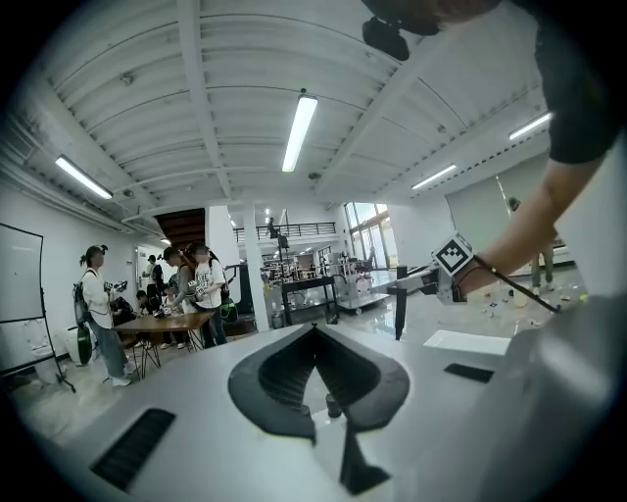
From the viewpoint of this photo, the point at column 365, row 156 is 8 ft away.
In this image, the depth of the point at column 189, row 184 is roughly 7 ft.
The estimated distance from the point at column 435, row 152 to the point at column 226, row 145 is 12 ft.
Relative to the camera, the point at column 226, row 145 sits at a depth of 5 ft.
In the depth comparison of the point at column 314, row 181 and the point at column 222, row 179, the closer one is the point at column 222, row 179.
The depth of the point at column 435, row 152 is 7 ft.
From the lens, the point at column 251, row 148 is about 6 ft away.
